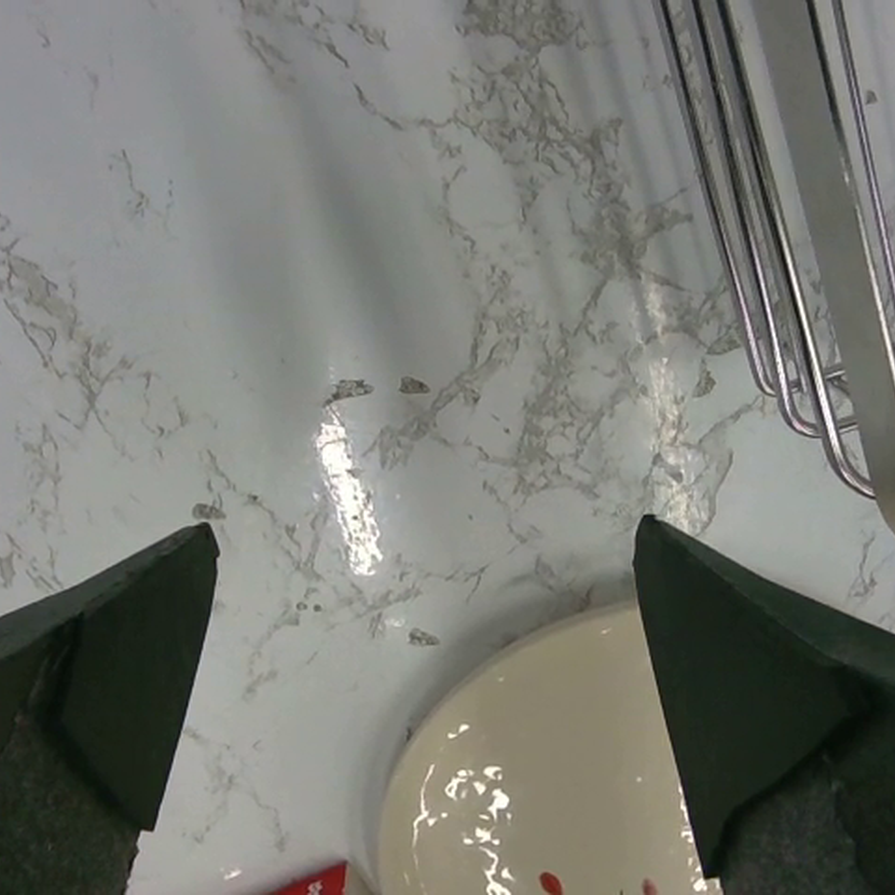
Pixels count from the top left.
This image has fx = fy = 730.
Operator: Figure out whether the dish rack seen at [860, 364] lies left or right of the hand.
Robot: Should be right.
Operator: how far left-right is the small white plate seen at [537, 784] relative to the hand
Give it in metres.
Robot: Roughly 0.042 m right.
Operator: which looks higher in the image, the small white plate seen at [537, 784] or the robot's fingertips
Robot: The robot's fingertips are higher in the image.
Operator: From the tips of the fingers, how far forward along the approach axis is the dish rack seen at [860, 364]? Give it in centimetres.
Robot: Looks like 1.0 cm.
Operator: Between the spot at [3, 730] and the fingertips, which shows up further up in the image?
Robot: The fingertips are further up in the image.
